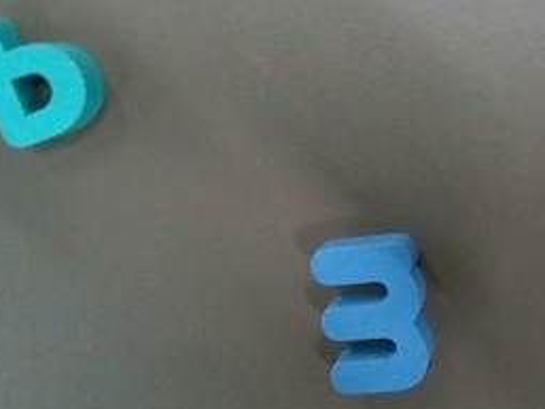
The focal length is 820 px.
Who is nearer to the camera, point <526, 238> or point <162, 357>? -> Point <526, 238>
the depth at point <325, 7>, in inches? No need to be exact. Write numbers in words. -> Seven inches
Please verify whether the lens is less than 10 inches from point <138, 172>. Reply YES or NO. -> YES
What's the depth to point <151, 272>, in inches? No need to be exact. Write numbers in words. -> Eight inches
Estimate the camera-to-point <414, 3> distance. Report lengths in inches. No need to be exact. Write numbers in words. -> Seven inches
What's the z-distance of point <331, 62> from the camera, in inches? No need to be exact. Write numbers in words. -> Seven inches
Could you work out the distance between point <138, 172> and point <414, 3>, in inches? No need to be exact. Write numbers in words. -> Three inches
